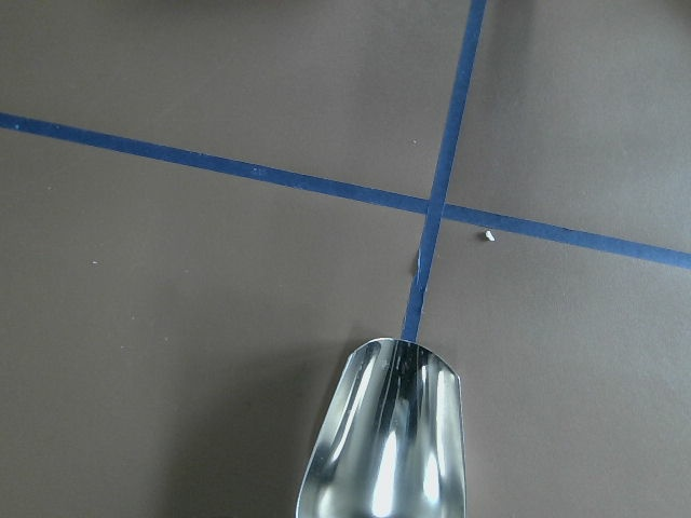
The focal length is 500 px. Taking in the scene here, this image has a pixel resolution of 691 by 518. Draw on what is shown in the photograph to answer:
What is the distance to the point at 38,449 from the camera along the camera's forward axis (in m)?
0.326

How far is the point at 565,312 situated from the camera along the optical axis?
0.326 m

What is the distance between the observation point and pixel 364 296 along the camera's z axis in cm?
32.8

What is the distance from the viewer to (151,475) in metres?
0.324

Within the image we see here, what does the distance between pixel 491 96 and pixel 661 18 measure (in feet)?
0.417

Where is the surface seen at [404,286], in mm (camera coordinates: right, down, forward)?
(38, 19, 328)

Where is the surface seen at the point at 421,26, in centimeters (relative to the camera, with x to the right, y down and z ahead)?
(5.0, -15.6, 33.6)

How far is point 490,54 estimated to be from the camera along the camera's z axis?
1.099ft

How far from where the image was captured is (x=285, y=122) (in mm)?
335

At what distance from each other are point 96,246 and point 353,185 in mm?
176

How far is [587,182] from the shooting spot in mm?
330

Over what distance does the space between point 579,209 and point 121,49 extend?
32.6 cm

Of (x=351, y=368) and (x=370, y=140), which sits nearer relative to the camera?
(x=351, y=368)

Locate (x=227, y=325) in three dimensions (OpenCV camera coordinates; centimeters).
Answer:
(-7.9, 4.5, 32.9)

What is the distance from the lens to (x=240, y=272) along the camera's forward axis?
33.0 centimetres

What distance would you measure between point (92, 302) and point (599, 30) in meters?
0.385

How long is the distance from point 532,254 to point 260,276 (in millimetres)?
180

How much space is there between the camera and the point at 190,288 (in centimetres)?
33.0

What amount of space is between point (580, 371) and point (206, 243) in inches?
10.19

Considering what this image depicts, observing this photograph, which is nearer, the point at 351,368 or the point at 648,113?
the point at 351,368
